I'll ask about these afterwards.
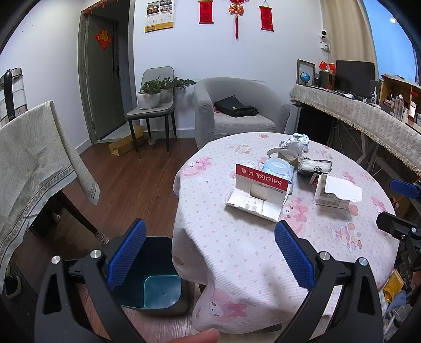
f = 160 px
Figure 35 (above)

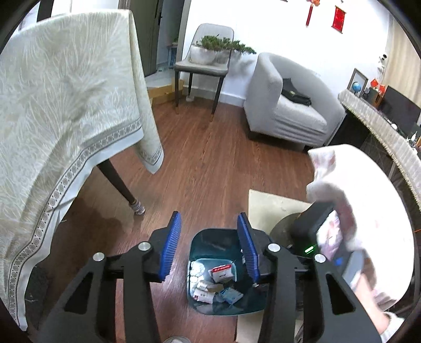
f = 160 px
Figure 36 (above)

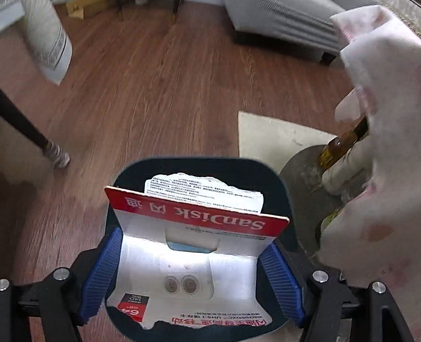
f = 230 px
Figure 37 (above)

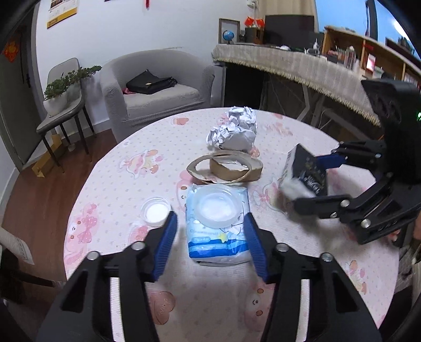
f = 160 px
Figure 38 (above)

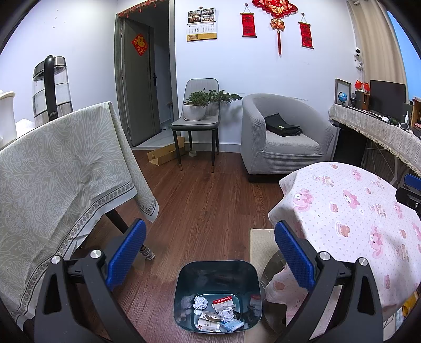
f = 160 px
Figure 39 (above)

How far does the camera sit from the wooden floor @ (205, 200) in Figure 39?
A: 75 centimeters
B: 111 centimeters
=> B
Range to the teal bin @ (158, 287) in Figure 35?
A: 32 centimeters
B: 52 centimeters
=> B
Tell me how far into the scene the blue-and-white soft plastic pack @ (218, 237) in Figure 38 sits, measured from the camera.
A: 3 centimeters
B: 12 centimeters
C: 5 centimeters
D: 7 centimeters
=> B
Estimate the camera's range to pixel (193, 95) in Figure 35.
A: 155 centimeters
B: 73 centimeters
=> A
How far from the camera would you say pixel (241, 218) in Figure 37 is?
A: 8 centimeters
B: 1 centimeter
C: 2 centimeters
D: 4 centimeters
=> A
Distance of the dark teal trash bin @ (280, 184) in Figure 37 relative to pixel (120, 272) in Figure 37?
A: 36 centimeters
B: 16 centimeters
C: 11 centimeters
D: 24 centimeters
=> D
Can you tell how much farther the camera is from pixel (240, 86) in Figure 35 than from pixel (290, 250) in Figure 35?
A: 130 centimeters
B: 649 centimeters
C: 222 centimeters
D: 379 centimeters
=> A
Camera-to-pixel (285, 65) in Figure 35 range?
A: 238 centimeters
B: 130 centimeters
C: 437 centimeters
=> B
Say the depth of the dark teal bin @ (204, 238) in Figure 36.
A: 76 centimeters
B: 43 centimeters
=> B
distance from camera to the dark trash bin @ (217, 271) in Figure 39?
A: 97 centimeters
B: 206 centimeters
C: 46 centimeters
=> C
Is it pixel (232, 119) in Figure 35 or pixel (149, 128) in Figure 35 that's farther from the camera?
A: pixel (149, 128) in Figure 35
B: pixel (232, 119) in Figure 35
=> A
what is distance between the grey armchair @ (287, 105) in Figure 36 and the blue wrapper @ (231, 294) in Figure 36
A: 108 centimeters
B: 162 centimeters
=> A
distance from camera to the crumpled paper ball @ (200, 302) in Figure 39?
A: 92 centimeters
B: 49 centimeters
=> B
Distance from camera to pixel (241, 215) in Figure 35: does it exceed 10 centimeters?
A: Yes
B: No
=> A
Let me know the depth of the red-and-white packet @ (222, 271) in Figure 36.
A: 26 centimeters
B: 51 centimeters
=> B
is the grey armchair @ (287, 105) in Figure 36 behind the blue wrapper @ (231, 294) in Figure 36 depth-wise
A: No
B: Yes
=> B
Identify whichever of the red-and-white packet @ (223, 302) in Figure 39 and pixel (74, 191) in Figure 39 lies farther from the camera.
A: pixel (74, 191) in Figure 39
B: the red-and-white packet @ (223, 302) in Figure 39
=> B
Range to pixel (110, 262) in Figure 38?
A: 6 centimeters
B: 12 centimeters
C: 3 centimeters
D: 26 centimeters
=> A
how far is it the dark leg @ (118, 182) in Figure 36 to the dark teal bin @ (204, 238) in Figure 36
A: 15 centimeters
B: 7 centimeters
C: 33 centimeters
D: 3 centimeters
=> C
